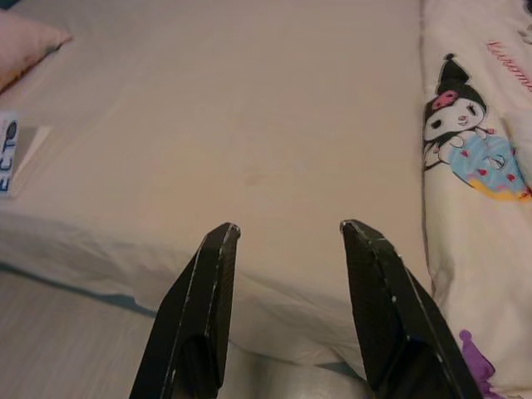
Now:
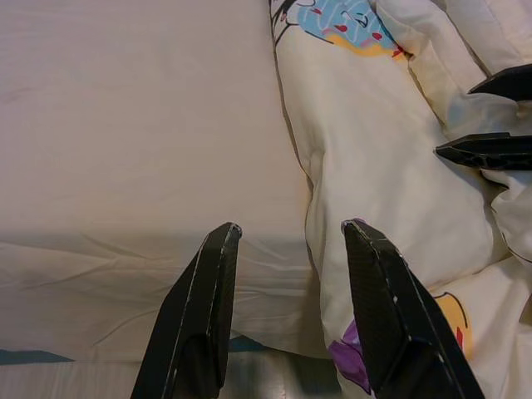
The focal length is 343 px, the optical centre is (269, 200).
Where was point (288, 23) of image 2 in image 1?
[440, 159]
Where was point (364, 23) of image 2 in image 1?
[501, 164]
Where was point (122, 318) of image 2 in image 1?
[283, 331]
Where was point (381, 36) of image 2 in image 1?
[514, 178]
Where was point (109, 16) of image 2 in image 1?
[306, 117]
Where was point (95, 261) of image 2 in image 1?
[289, 301]
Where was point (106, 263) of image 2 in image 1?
[295, 304]
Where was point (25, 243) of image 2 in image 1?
[255, 282]
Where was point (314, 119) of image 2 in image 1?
[448, 250]
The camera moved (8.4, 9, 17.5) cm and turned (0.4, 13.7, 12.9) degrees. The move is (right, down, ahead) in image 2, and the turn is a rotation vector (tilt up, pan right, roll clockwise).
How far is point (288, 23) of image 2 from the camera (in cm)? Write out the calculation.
Match in image 1: (440, 159)
Lens distortion: small
Without the rotation = (440, 159) rotated by (-0.4, -13.7, -12.9) degrees = (336, 139)
Parallax in y = 139 − 23 = 116 px
Pixels from centre = 139 − 200 = -61 px
Depth = (focal length × move down − pixels from centre × move ahead) ÷ parallax = (343 × 9 − (-61) × 17.5) ÷ 116 = (3087 − (-1067.5)) ÷ 116 = 4154.5 ÷ 116 = 35.8 cm
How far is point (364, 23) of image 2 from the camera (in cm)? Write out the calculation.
Match in image 1: (501, 164)
Lens distortion: small
Without the rotation = (501, 164) rotated by (-0.4, -13.7, -12.9) degrees = (385, 134)
Parallax in y = 134 − 23 = 111 px
Pixels from centre = 134 − 200 = -66 px
Depth = (focal length × move down − pixels from centre × move ahead) ÷ parallax = (343 × 9 − (-66) × 17.5) ÷ 111 = (3087 − (-1155)) ÷ 111 = 4242 ÷ 111 = 38.2 cm
